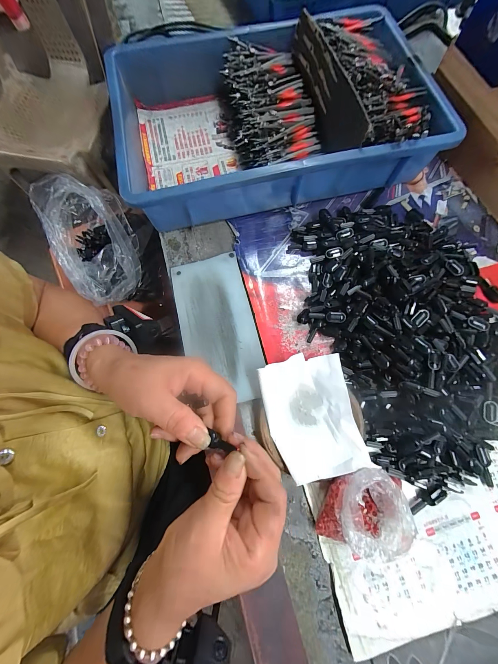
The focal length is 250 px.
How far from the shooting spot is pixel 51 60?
0.87 metres

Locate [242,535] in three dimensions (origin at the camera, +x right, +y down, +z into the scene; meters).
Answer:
(-0.005, 0.138, 0.171)

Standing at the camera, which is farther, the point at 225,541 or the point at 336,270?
the point at 336,270

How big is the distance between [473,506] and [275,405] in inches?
9.29

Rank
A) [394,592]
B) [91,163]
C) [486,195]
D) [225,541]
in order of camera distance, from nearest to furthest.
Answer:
[225,541]
[394,592]
[486,195]
[91,163]

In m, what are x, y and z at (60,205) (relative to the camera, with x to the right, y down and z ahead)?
(-0.355, -0.240, 0.473)

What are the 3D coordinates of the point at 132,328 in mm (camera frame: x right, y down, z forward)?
(-136, -4, 291)

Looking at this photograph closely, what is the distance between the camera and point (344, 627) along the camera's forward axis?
240 mm

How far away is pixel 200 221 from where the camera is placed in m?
0.36

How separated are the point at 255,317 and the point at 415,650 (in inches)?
14.21

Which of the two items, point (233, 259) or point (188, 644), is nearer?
point (188, 644)

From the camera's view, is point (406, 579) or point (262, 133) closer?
point (406, 579)

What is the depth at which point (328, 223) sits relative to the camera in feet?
1.15

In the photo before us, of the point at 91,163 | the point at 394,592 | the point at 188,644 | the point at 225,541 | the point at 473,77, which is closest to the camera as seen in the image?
the point at 225,541

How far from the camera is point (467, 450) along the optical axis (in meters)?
0.27

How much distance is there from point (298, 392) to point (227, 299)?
0.15 meters

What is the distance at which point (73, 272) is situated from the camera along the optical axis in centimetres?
47.0

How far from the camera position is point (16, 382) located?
0.22 metres

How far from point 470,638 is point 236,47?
2.526 ft

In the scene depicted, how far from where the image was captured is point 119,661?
0.18 m

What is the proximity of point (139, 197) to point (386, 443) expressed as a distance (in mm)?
396

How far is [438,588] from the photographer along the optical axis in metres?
0.25

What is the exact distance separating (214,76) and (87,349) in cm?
48.3
